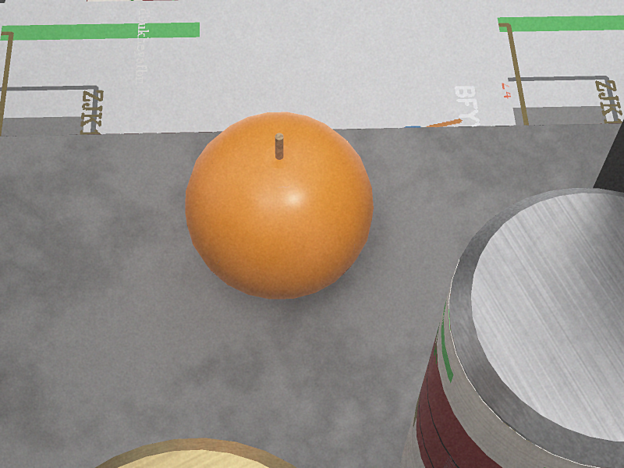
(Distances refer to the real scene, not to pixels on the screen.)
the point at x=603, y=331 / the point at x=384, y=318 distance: 14.1 cm
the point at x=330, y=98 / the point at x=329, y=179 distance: 8.8 cm
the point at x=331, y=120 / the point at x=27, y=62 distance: 11.8 cm
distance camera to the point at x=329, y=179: 32.7 cm
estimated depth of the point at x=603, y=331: 22.5 cm
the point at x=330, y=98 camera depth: 40.7 cm
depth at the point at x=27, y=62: 41.3 cm
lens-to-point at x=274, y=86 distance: 40.9 cm
